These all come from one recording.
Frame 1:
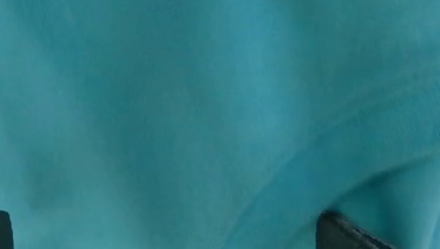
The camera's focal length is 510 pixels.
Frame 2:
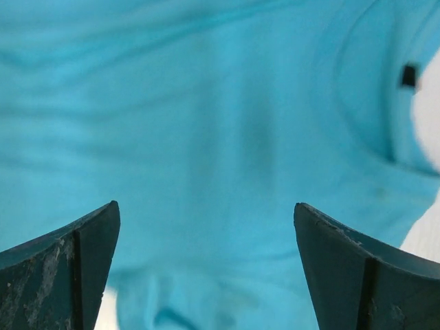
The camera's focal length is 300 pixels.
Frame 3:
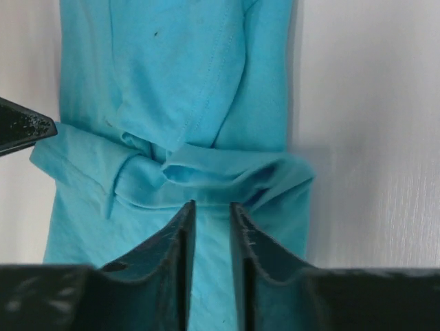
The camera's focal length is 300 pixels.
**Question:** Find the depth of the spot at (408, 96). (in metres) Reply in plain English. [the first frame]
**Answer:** The spot at (408, 96) has a depth from the camera of 0.136m.

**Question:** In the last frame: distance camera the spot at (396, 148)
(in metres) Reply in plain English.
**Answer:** The image puts the spot at (396, 148) at a depth of 0.137m.

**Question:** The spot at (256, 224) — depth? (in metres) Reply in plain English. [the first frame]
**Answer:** The estimated depth of the spot at (256, 224) from the camera is 0.153m.

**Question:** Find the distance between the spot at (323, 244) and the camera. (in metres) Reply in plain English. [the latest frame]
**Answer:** Measured from the camera, the spot at (323, 244) is 0.156m away.

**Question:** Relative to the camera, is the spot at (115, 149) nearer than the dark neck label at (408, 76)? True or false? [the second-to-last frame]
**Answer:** False.

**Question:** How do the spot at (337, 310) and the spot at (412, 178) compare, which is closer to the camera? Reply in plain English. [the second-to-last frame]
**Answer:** Depth-wise, of the spot at (337, 310) and the spot at (412, 178), the nearer is the spot at (337, 310).

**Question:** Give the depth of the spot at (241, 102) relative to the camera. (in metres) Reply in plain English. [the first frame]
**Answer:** The spot at (241, 102) lies at roughly 0.141m from the camera.

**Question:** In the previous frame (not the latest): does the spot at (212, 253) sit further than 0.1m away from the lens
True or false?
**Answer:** True.

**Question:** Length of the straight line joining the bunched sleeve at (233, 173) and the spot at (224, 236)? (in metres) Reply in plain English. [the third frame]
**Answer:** The bunched sleeve at (233, 173) and the spot at (224, 236) are 0.040m apart.

